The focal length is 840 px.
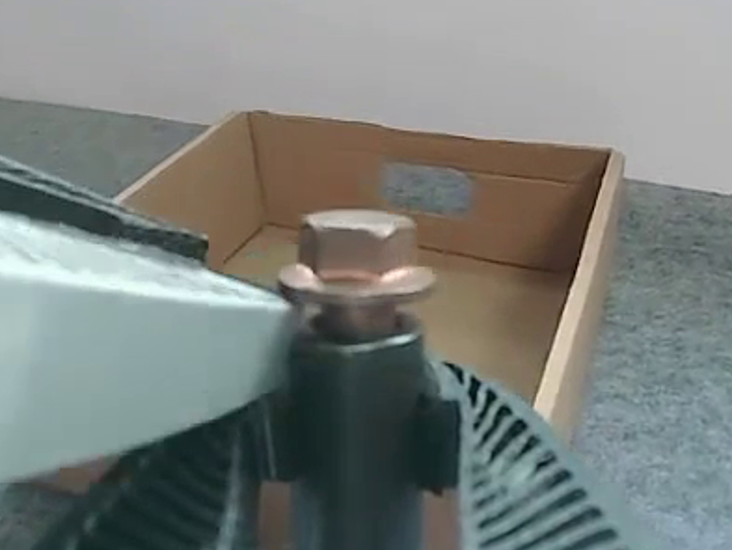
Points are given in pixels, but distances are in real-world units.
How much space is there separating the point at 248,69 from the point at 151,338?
497 millimetres

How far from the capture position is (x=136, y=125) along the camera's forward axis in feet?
2.004

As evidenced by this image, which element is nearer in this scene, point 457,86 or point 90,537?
point 90,537

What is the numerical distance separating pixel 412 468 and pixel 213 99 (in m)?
0.501

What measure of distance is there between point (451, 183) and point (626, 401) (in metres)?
0.137

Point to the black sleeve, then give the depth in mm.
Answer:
(354, 485), 115 mm

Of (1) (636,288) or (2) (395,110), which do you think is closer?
(1) (636,288)

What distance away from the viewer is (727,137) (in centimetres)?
45.1

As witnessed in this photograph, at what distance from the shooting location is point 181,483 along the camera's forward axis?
0.100 meters

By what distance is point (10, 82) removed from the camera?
66.1cm

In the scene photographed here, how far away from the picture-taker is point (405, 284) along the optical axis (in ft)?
0.366

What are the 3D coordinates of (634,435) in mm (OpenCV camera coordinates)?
(99, 59, 306)

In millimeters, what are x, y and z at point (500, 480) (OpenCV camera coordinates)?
(16, 24, 98)

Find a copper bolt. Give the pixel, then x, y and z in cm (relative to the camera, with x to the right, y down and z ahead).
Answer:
(356, 256), at (-0.1, -0.2, 11.0)

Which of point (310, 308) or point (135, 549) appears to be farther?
point (310, 308)

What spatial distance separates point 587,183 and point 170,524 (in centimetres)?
31.1

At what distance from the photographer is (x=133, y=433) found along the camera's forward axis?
8.9 cm

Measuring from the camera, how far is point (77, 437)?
0.265 feet

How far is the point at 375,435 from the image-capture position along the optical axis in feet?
0.371
